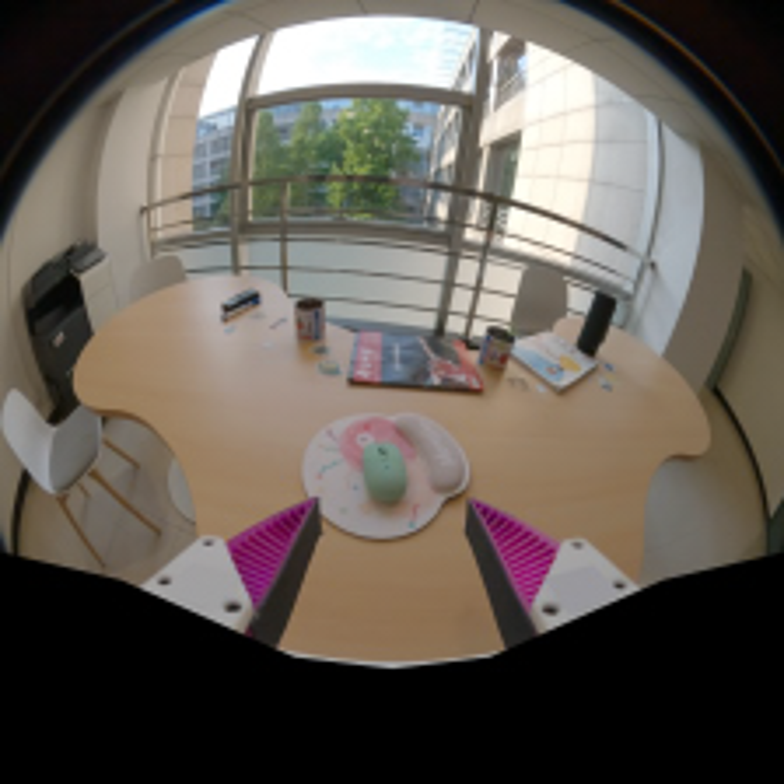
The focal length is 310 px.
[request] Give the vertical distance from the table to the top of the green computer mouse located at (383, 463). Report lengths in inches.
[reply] Measured up from the table, the highest point of the green computer mouse located at (383, 463) is at 1.4 in.
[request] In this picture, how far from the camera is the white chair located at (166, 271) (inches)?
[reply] In this image, the depth of the white chair located at (166, 271) is roughly 46.5 in.
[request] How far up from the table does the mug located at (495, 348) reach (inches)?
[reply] In this pose, the height of the mug located at (495, 348) is 3.4 in.
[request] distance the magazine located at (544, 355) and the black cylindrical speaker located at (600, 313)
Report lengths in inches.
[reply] The direct distance between the magazine located at (544, 355) and the black cylindrical speaker located at (600, 313) works out to 10.1 in.
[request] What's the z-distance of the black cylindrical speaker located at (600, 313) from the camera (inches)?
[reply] From where the picture was taken, the black cylindrical speaker located at (600, 313) is about 29.6 in away.
